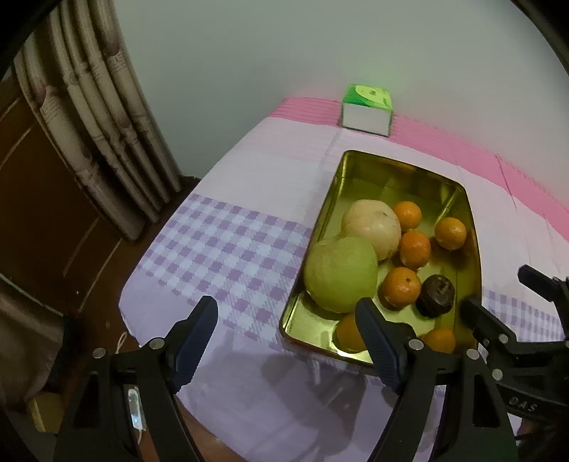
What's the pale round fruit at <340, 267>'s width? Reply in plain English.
Just about 6.0 cm.

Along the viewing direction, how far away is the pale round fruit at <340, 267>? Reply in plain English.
The depth is 15.7 cm.

